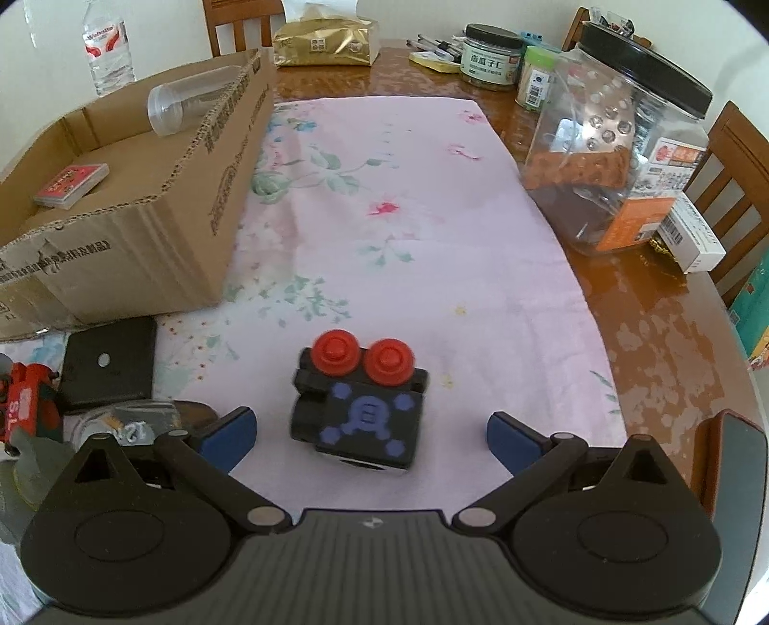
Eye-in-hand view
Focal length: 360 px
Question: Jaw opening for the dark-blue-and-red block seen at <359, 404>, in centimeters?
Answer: Around 4.6 centimeters across.

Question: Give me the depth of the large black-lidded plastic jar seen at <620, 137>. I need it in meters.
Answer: The large black-lidded plastic jar seen at <620, 137> sits about 0.147 meters away.

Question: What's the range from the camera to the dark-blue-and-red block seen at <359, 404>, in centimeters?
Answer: It's roughly 12.6 centimeters from the lens.

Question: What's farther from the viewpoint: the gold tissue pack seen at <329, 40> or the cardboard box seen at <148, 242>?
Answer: The gold tissue pack is more distant.

